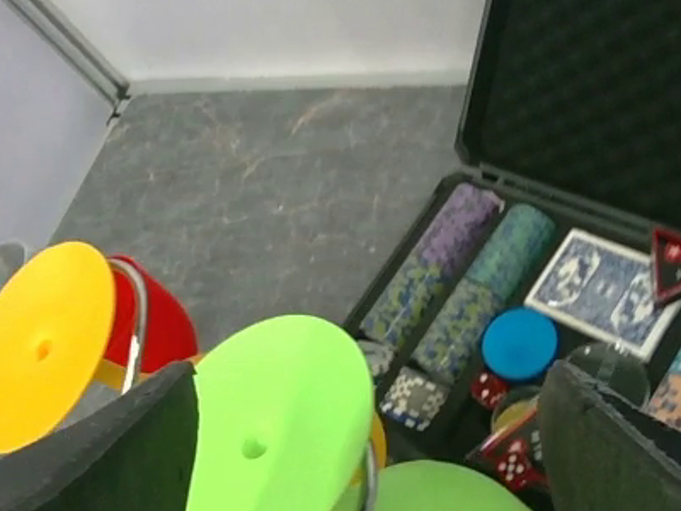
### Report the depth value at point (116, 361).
about 23.7 cm

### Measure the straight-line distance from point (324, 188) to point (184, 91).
about 28.8 cm

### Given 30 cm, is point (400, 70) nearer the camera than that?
no

